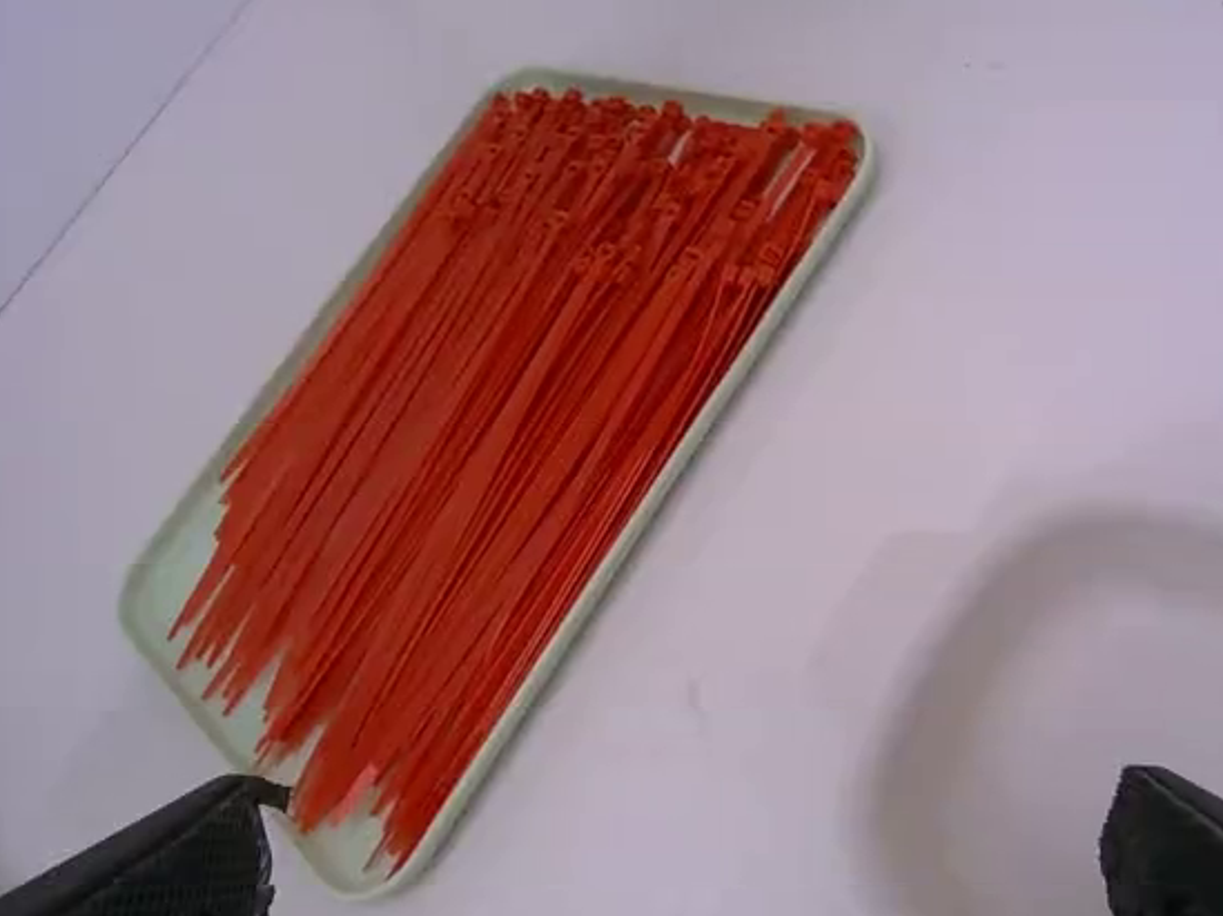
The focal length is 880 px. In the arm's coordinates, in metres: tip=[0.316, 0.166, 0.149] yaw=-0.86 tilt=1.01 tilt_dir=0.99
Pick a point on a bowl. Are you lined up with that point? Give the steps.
Bowl: pixel (1130, 671)
Where the gripper would land if lowered straight down: (963, 913)
Gap right in the image ≈ 0.055 m
Gap up in the image ≈ 0.061 m
Image right, in the arm's axes = (cos(yaw), sin(yaw)) = (cos(-0.86), sin(-0.86)) = (0.652, -0.758)
Image up, in the arm's axes = (-sin(yaw), cos(yaw)) = (0.758, 0.652)
Move = gap right × image right + gap up × image up = 0.055 × (0.652, -0.758) + 0.061 × (0.758, 0.652) = (0.082, -0.002) m
New position = tip + move = (0.316, 0.166) + (0.082, -0.002) = (0.398, 0.164) m
Length of the move = √(0.082² + (-0.002)²) = 0.082 m
Lined up (within 0.02 m)? 0.082 ≥ 0.02, so no
